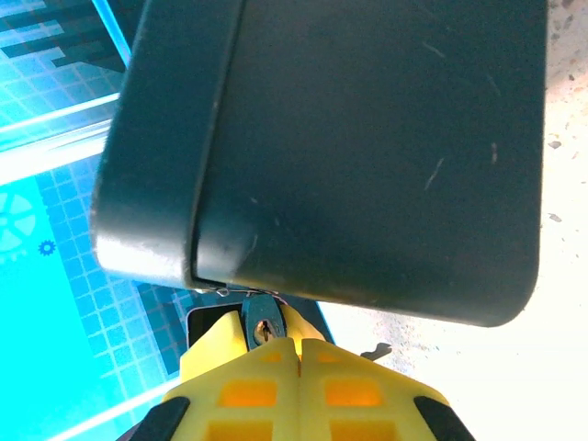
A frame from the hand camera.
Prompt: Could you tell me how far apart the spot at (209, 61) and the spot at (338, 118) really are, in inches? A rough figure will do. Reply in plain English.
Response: 1 in or so.

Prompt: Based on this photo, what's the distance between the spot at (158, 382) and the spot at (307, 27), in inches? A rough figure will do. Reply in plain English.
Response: ~28 in

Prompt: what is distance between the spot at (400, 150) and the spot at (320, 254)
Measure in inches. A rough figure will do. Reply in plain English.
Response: Roughly 1 in in a straight line.

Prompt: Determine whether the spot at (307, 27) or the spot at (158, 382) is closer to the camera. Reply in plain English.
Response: The spot at (307, 27) is closer.

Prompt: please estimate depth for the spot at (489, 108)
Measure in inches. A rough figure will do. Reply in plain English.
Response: 3 in, roughly.

